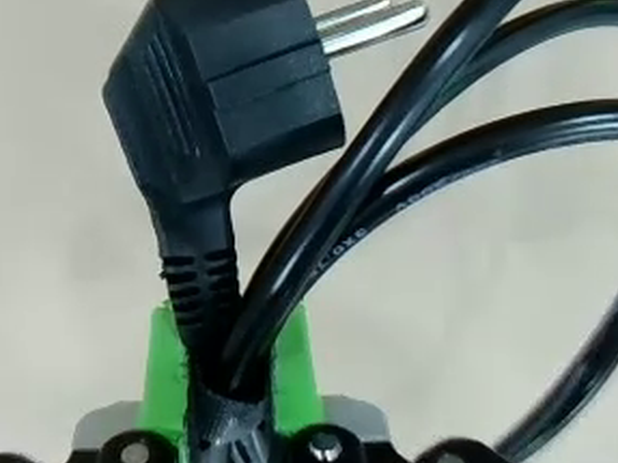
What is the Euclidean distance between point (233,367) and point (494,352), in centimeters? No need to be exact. Around 24 centimeters.
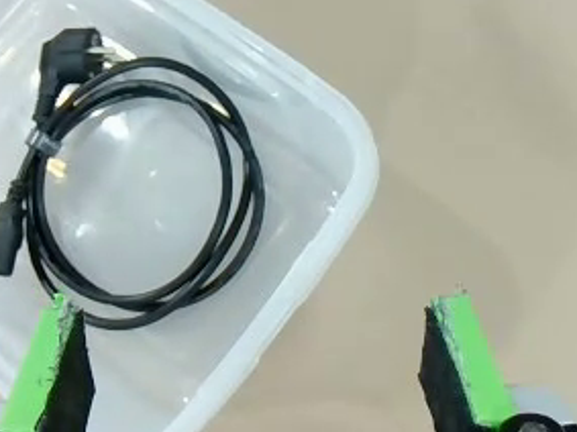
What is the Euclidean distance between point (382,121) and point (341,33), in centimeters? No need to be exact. Around 7 centimeters.
